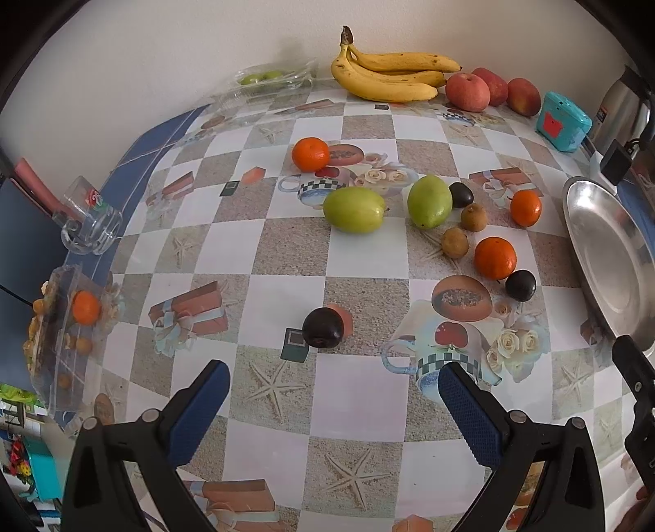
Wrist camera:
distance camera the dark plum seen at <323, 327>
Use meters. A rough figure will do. About 0.16 meters.
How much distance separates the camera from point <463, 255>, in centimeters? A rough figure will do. About 18 centimeters.
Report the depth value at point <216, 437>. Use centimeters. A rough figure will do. About 16 centimeters.
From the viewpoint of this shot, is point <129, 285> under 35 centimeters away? Yes.
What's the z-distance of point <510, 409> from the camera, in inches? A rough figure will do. About 5 inches.
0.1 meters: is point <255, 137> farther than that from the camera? Yes.
